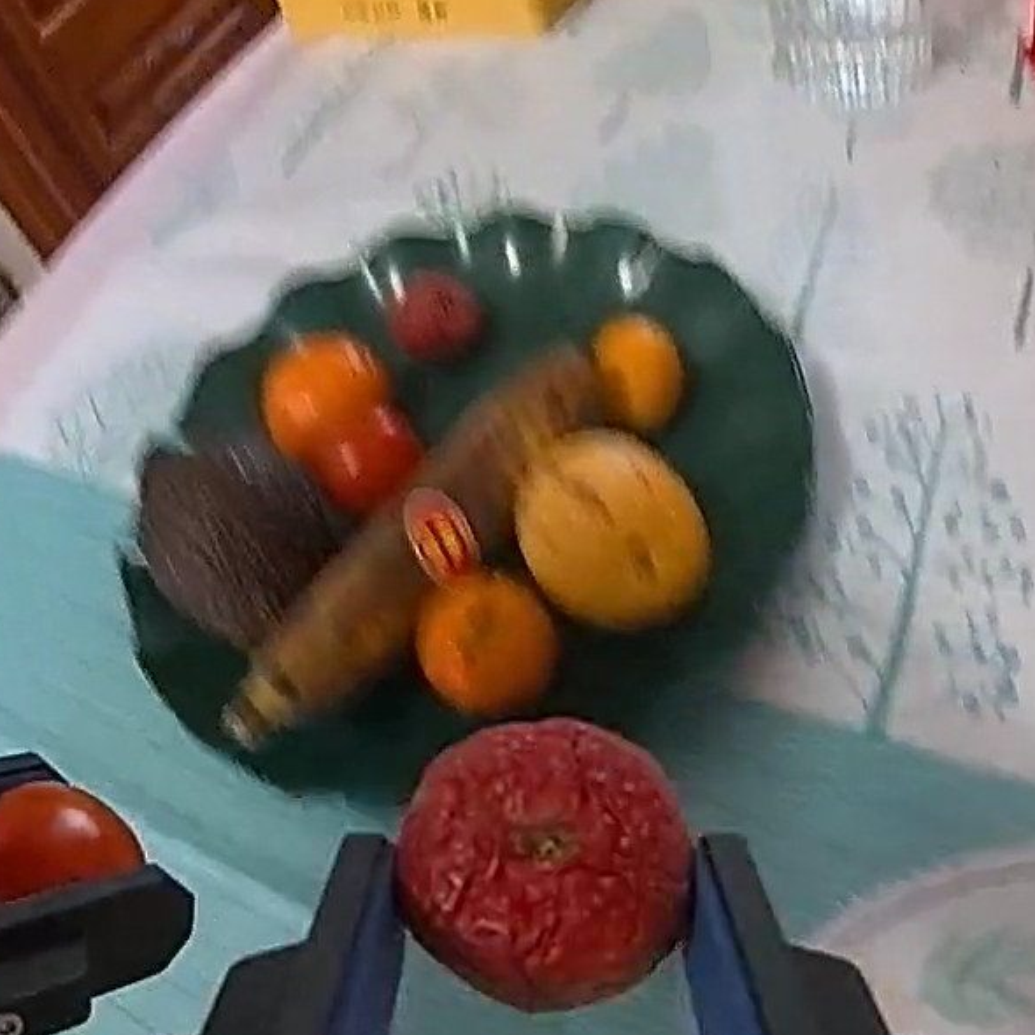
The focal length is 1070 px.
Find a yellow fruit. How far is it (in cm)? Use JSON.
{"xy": [609, 521], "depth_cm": 29.2}
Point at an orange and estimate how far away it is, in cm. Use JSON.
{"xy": [483, 632], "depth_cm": 30.3}
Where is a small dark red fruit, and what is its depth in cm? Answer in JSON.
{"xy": [541, 837], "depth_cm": 10.8}
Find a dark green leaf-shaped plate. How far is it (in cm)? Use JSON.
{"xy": [551, 276], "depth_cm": 39.8}
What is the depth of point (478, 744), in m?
0.117
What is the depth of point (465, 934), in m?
0.107
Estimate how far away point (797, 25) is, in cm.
43.7
